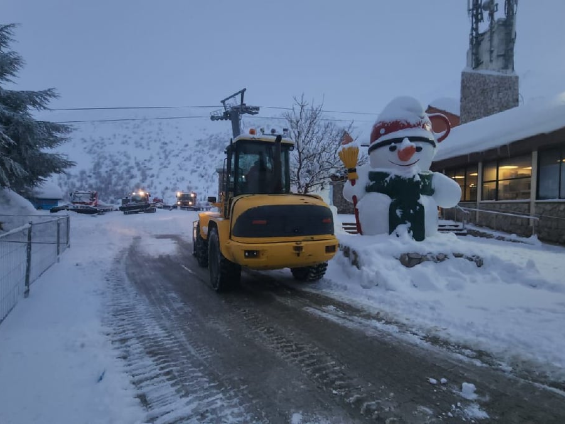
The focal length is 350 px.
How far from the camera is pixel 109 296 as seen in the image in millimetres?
5687

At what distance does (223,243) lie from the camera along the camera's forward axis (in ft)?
18.3

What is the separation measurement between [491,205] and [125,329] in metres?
14.3

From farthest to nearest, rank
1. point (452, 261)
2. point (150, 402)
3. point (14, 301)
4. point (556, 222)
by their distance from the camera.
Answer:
point (556, 222) > point (452, 261) > point (14, 301) > point (150, 402)

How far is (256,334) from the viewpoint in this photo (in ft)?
13.0

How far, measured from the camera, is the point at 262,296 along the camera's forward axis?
5.63 meters

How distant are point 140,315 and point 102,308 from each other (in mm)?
714

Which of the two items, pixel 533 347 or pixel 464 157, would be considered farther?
pixel 464 157

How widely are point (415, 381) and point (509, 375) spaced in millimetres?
797

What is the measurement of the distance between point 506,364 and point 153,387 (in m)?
3.03

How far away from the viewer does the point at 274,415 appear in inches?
96.0

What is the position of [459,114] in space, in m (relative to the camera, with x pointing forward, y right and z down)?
(28.16, 14.21, -7.88)

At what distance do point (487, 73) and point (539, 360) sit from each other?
22668 millimetres

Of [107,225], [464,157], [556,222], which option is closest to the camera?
[556,222]

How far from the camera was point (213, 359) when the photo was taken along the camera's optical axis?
333 cm

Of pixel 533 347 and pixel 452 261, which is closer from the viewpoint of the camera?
pixel 533 347

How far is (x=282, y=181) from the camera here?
21.2ft

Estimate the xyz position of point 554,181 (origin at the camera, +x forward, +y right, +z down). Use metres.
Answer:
(11.68, 9.07, -1.01)

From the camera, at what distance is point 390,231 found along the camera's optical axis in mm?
7207

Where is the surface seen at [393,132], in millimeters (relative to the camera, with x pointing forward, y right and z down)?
(7526, 2380, -1700)

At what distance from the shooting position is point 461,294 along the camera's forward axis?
520 centimetres

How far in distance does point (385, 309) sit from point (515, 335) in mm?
1498

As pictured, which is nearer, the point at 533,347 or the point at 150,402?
the point at 150,402
